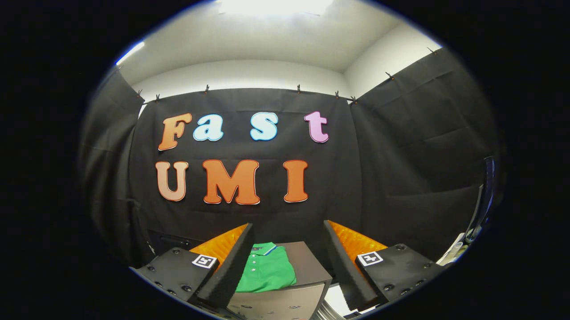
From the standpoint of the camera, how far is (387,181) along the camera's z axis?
0.904 metres

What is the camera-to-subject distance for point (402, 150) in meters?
0.808

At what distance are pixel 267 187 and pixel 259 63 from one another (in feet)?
6.955

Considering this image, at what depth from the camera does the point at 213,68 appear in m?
1.458

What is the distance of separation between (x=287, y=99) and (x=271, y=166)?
0.679 m

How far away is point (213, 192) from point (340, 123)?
1.190 metres

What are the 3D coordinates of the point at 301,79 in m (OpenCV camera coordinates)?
(0.181, -1.448, 1.781)

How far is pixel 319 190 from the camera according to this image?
101.3 centimetres

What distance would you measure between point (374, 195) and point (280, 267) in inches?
38.23

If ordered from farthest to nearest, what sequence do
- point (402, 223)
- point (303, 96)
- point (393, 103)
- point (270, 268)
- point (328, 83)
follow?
point (328, 83) > point (303, 96) > point (393, 103) > point (402, 223) > point (270, 268)

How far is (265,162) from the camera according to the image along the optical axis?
96.2 centimetres

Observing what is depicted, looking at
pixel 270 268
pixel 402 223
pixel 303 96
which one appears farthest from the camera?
pixel 303 96

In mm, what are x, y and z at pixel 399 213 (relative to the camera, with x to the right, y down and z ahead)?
(777, 381, 753)

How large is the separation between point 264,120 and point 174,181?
848 millimetres

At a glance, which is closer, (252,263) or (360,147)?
(252,263)

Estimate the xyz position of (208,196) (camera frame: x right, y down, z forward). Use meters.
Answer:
(-0.527, 0.228, 0.834)

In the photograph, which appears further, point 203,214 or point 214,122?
point 214,122

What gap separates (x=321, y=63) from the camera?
1.873 meters

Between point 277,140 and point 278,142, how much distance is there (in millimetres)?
20

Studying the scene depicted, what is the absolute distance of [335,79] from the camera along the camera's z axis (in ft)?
6.459

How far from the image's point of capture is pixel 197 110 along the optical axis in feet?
3.089

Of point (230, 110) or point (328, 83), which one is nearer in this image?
point (230, 110)

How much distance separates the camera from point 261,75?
1.634 metres
